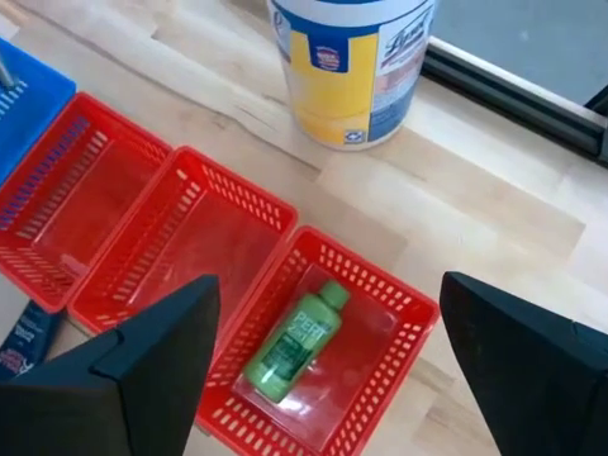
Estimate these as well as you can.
Using camera axes x forward, y right, z down, what displacement in cm would take the gripper's fingertips to the green bottle?
[19.7, -1.4, 6.2]

